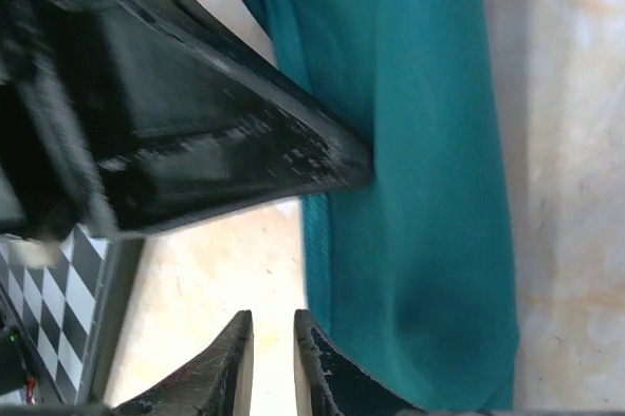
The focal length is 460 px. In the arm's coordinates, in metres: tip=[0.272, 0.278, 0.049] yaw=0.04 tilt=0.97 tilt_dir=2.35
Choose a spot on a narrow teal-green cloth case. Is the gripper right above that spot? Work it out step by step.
Narrow teal-green cloth case: pixel (408, 243)
Where the gripper would land: (321, 303)
Gap right in the image: about 0.034 m
Gap up in the image: about 0.027 m
Image right, in the arm's axes = (cos(yaw), sin(yaw)) = (cos(0.04), sin(0.04)) = (0.999, 0.040)
Image up, in the arm's axes = (-sin(yaw), cos(yaw)) = (-0.040, 0.999)
Move = gap right * image right + gap up * image up = 0.034 * (0.999, 0.040) + 0.027 * (-0.040, 0.999) = (0.033, 0.028) m
New position = tip + move = (0.272, 0.278) + (0.033, 0.028) = (0.305, 0.306) m
Distance to move = sqrt(0.033^2 + 0.028^2) = 0.043 m
Lined up (within 0.02 m)? 0.043 >= 0.02, so no
